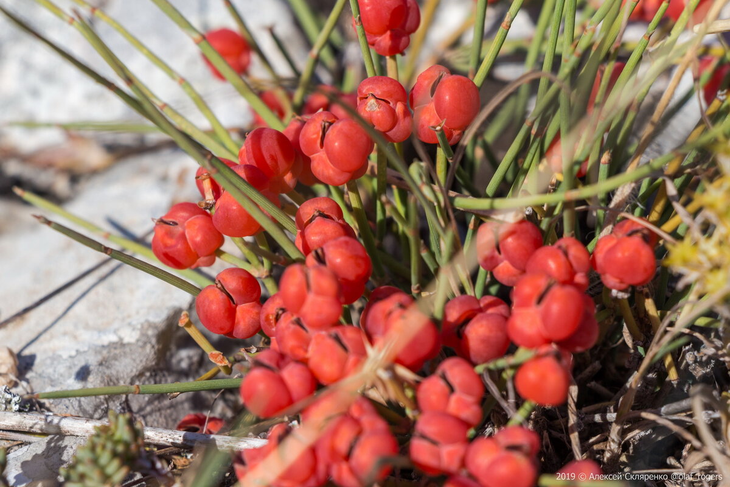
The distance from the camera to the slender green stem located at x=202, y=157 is 3 inches.
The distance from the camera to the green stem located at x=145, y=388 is 4 inches.
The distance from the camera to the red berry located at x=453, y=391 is 3 inches.
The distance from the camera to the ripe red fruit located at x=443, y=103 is 4 inches.
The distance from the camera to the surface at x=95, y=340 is 5 inches.
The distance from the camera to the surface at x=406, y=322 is 3 inches.
